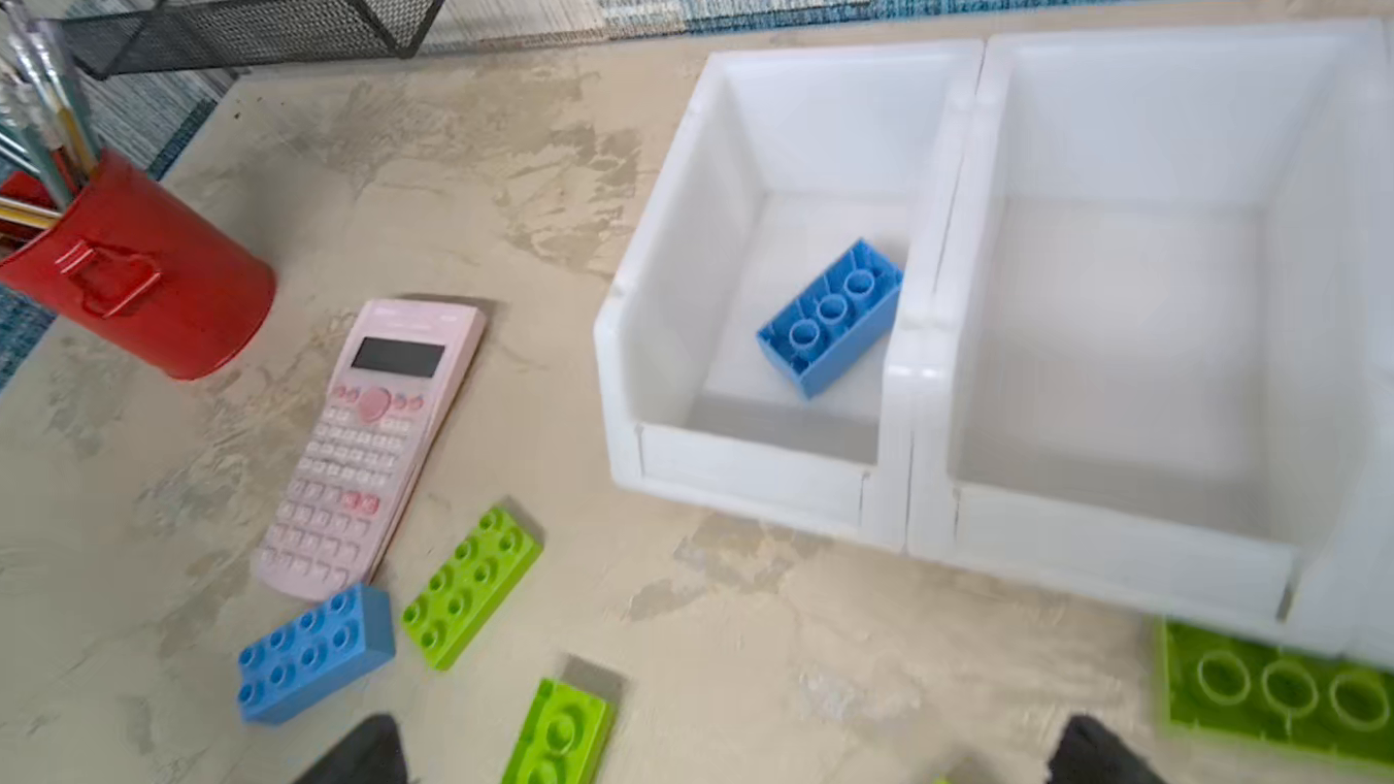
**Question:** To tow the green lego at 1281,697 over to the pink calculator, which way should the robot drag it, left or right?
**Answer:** Left.

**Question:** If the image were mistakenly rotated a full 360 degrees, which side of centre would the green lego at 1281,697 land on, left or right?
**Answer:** Right.

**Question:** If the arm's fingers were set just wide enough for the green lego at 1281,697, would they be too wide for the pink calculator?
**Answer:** No.

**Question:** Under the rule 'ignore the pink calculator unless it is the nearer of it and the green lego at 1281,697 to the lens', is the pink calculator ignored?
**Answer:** Yes.

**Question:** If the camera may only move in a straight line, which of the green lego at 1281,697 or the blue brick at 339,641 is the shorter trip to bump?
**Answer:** The green lego.

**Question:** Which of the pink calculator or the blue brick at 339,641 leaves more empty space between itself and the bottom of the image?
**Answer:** The pink calculator.

